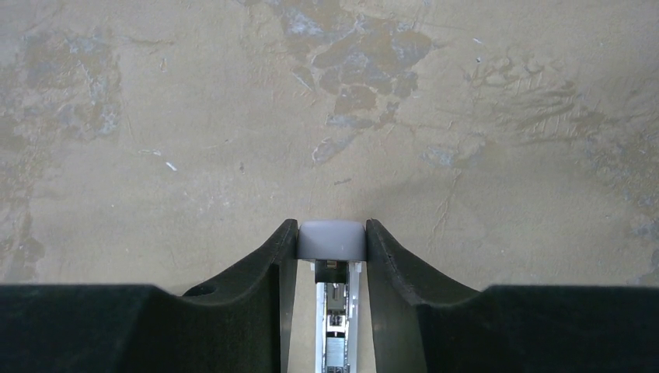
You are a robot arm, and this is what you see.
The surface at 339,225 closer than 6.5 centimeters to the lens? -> nope
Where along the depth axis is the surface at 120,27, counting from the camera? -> approximately 24.3 centimeters
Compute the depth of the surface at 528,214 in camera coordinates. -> approximately 23.5 centimeters
